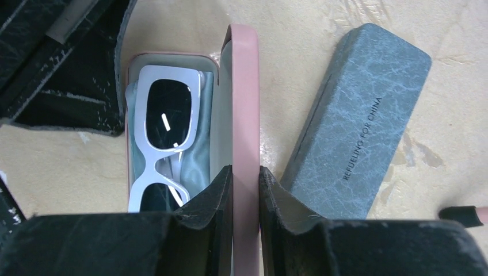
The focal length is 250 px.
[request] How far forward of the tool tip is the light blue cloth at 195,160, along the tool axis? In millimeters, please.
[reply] Approx. 35 mm.
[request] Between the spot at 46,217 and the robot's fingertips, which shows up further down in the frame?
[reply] The spot at 46,217.
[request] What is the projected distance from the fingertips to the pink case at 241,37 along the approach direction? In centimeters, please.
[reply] Approx. 4.8 cm.
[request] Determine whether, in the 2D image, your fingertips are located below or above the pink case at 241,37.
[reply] Below.
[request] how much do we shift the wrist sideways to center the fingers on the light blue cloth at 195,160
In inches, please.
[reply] 1.5 in left.
